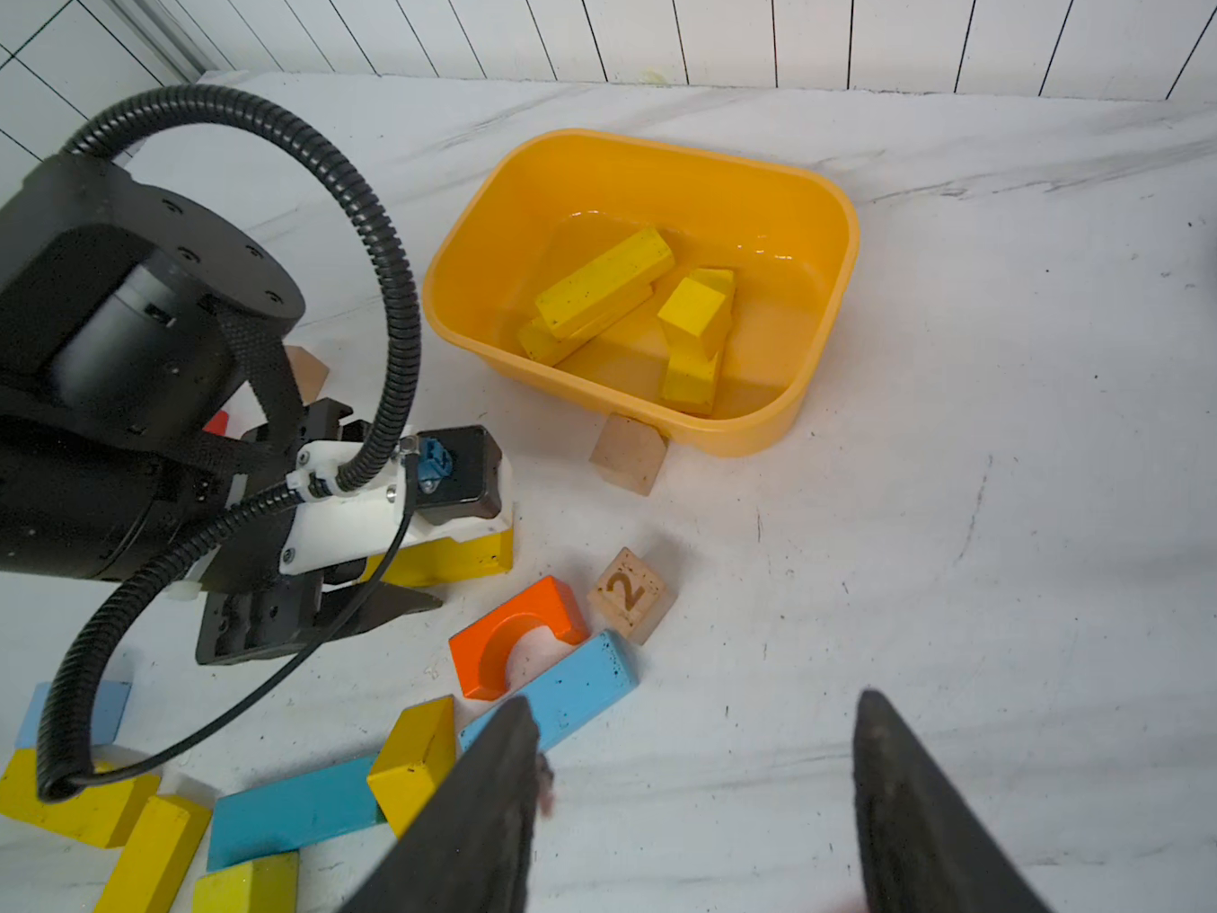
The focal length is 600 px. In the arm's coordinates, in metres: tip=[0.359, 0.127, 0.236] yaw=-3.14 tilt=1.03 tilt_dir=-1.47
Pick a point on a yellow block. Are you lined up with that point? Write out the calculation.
Yellow block: pixel (170, 828)
Where the gripper would land, going straight down: (765, 771)
Offset right in the image ≈ -0.299 m
Offset up in the image ≈ -0.027 m
Image right, in the arm's axes = (cos(yaw), sin(yaw)) = (cos(-3.14), sin(-3.14)) = (-1.000, -0.002)
Image up, in the arm's axes = (-sin(yaw), cos(yaw)) = (0.002, -1.000)
Move = offset right * image right + offset up * image up = -0.299 * (-1.000, -0.002) + (-0.027) * (0.002, -1.000) = (0.299, 0.028) m
Target = tip + move = (0.359, 0.127) + (0.299, 0.028) = (0.658, 0.155) m
Distance to move = sqrt(0.299^2 + 0.028^2) = 0.300 m
Lined up (within 0.02 m)? 0.300 >= 0.02, so no
